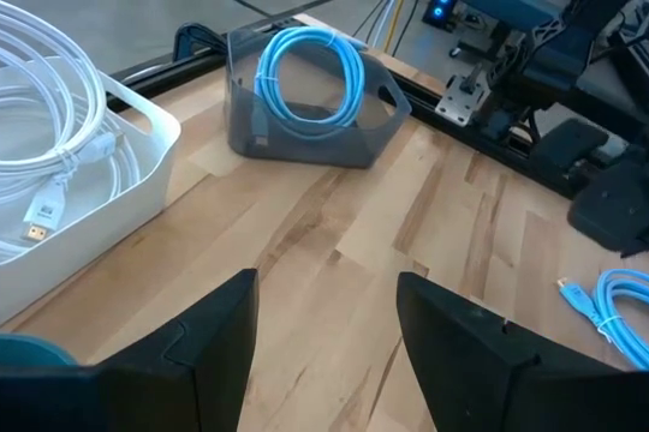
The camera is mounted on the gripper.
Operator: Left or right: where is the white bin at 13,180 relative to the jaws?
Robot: left
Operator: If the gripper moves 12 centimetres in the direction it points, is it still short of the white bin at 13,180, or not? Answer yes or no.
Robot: yes
